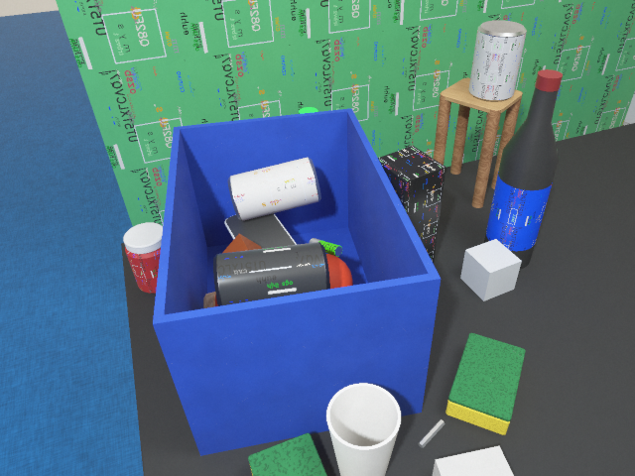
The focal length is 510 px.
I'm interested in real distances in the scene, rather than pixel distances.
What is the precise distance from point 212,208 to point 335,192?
0.655ft

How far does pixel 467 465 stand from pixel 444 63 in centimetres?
105.2

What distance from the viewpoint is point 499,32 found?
768 millimetres

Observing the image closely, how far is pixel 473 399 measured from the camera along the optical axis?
58.3cm

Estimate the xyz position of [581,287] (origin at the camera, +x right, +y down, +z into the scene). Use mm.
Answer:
(399, 74, 760)

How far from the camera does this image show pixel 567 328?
699 mm

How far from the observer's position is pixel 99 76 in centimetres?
105.7

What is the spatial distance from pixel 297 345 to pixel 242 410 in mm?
109

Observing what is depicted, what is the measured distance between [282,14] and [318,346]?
0.841m

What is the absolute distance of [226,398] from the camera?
1.733 ft

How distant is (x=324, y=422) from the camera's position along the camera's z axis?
58.8cm

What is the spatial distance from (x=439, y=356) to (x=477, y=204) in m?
0.356

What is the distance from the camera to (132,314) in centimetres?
76.1

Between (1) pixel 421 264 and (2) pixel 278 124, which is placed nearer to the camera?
(1) pixel 421 264

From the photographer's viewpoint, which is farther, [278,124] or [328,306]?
[278,124]

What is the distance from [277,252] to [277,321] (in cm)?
10.9

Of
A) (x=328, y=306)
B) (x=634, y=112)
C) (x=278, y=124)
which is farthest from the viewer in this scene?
(x=634, y=112)

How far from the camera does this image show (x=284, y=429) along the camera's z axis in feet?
1.910

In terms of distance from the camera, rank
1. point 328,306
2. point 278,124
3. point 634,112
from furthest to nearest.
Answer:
point 634,112, point 278,124, point 328,306

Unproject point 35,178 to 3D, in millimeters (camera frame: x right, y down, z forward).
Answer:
(-1215, -254, 2269)

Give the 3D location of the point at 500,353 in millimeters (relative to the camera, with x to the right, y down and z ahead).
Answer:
(228, 144, 631)

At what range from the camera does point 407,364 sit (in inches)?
21.53
